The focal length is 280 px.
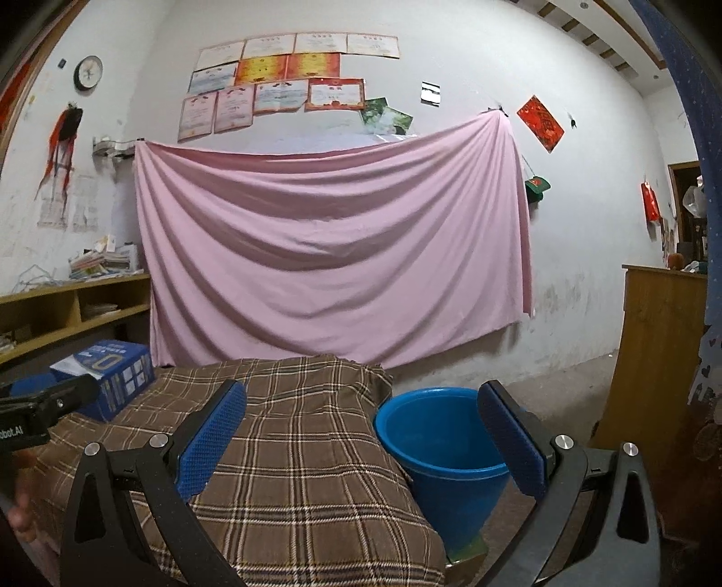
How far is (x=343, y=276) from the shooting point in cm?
111.2

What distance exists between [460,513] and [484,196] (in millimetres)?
1234

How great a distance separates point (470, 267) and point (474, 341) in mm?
374

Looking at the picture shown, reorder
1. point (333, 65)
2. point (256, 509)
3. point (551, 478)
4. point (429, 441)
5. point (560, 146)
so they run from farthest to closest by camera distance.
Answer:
point (560, 146)
point (333, 65)
point (429, 441)
point (256, 509)
point (551, 478)

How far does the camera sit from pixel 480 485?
0.871ft

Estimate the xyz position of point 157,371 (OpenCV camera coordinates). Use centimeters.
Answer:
(-41.6, 14.5, 45.3)

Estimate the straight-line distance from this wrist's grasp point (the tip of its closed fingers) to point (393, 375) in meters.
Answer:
1.172

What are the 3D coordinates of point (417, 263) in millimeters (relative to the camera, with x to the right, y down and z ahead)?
(249, -157, 1146)

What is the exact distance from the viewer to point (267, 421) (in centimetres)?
33.2

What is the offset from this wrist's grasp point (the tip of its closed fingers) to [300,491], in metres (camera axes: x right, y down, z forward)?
(-0.053, 0.135, 0.075)

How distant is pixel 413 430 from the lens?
48.5 centimetres

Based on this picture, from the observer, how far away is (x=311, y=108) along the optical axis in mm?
1039

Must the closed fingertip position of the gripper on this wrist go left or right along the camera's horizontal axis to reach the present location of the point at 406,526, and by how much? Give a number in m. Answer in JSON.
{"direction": "right", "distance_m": 0.040}

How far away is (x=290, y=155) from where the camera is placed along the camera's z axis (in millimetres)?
998

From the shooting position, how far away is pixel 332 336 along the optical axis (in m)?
1.097

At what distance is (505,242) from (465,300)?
0.350m

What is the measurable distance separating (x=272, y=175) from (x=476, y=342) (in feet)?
3.940

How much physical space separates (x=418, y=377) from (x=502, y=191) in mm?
981

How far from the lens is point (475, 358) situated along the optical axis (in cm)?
128.9

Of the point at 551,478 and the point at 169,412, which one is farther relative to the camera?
the point at 169,412

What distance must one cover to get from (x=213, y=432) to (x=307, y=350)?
3.337 ft

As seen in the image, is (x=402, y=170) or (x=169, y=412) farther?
(x=402, y=170)

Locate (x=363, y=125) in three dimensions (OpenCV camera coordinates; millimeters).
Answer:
(25, -795, 1080)

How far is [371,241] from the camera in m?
1.098

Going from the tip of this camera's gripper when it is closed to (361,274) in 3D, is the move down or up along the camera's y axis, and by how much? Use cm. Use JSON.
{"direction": "up", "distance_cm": 14.5}

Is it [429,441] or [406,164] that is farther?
[406,164]

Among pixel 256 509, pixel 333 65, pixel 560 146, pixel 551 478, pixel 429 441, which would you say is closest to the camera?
pixel 551 478
